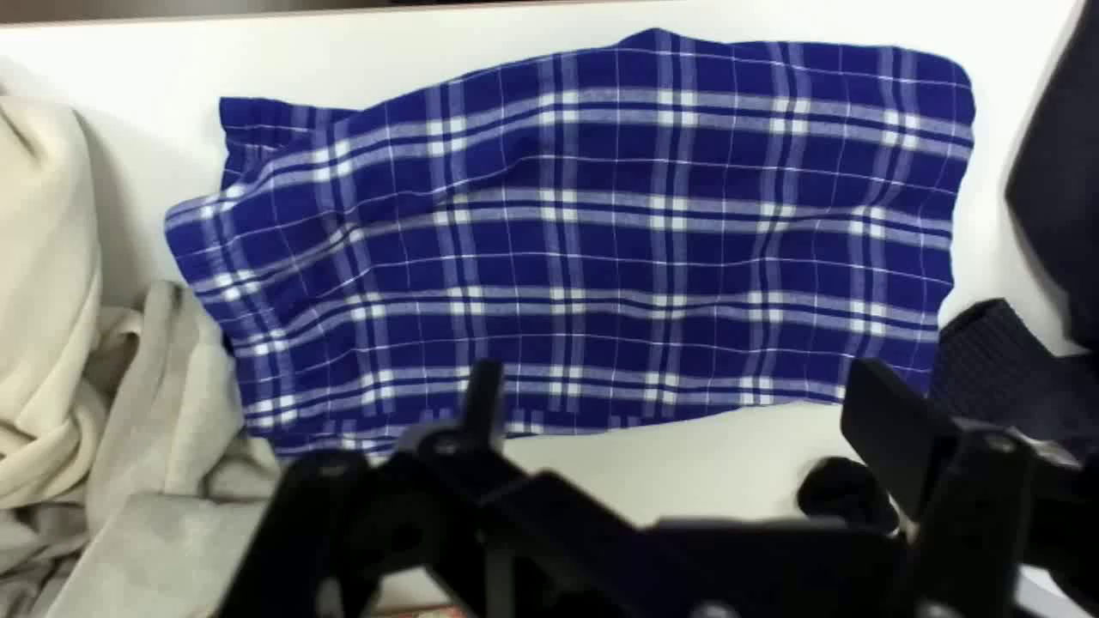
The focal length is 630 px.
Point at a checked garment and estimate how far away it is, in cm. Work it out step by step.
Pixel: (600, 231)
Edge pixels: (188, 283), (956, 190)
Size in pixels = √((956 − 188)² + (283 − 190)²) = 774 px
Physical size ≈ 50.5 cm
Depth = focal length × physical size / size in pixels = 630 × 50.5 / 774 = 41.1 cm
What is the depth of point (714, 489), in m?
0.533
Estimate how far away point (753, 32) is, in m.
0.408
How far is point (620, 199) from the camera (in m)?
0.419
